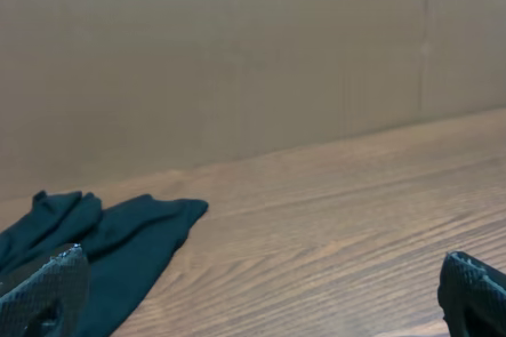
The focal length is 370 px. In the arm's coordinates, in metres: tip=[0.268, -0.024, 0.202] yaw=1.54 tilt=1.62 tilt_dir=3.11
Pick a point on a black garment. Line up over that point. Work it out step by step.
Black garment: pixel (129, 235)
Going straight down, the gripper lands: below the picture
Offset right in the picture ≈ -0.190 m
Offset up in the picture ≈ 0.290 m
Picture right, in the arm's axes = (cos(yaw), sin(yaw)) = (cos(1.54), sin(1.54)) = (0.031, 1.000)
Picture up, in the arm's axes = (-sin(yaw), cos(yaw)) = (-1.000, 0.031)
Move = offset right × picture right + offset up × picture up = -0.190 × (0.031, 1.000) + 0.290 × (-1.000, 0.031) = (-0.296, -0.181) m
Target = tip + move = (0.268, -0.024) + (-0.296, -0.181) = (-0.028, -0.205) m
Distance to move = √((-0.296)² + (-0.181)²) = 0.347 m
Lined up before the move (within 0.02 m)? 0.347 ≥ 0.02, so no
